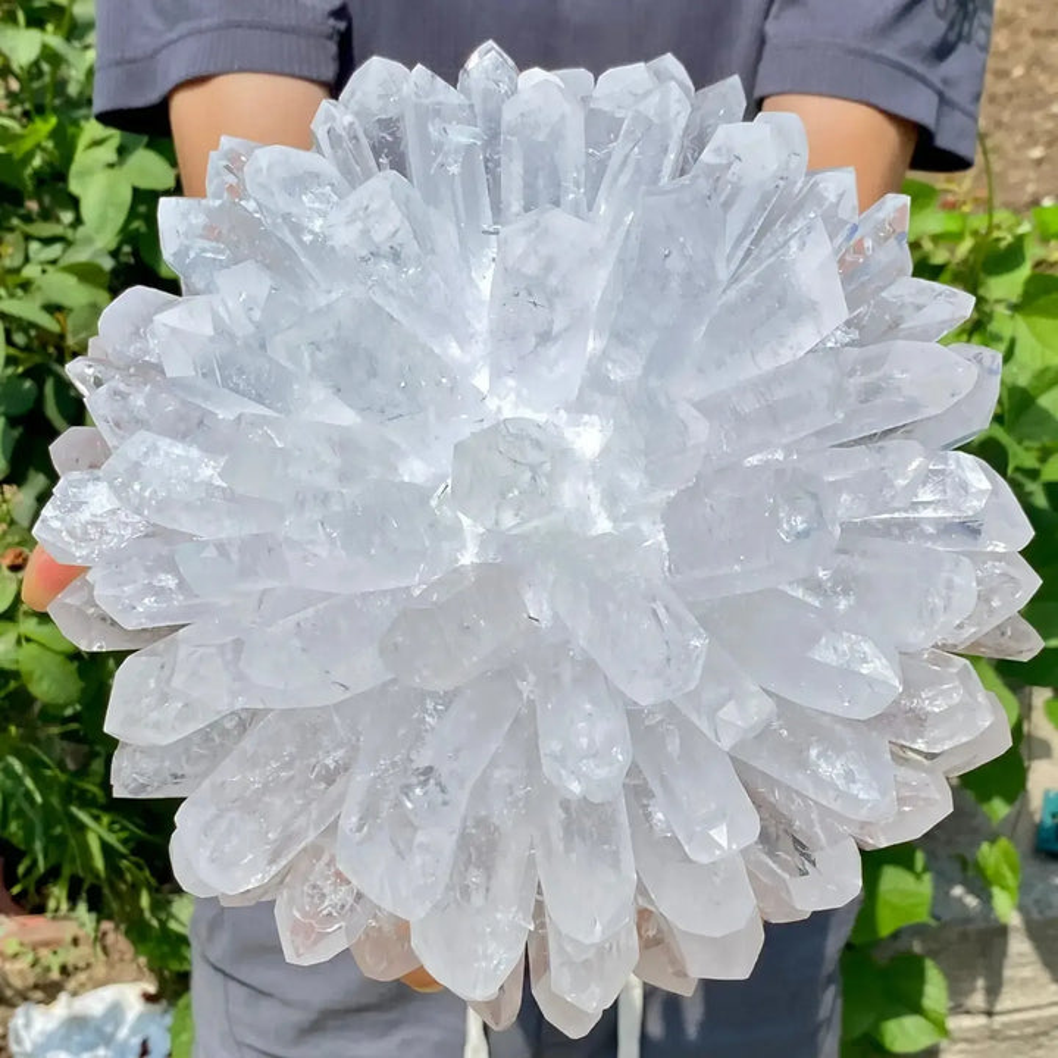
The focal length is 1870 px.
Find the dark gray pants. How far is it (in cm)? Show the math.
Pixel: (434, 1024)
Edges: (193, 995), (839, 1007)
Size in pixels = √((839 - 193)² + (1007 - 995)²) = 646 px
Physical size ≈ 31.1 cm
Distance from the camera = focal length × physical size / size in pixels = 1870 × 31.1 / 646 = 90.0 cm
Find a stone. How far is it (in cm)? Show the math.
Pixel: (542, 534)
Edges: (116, 299), (969, 769)
Size in pixels = √((969 - 116)² + (769 - 299)²) = 974 px
Physical size ≈ 32.0 cm
Distance from the camera = focal length × physical size / size in pixels = 1870 × 32.0 / 974 = 61.4 cm
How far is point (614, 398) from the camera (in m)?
0.596
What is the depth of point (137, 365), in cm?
67.0
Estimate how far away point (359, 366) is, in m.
0.586
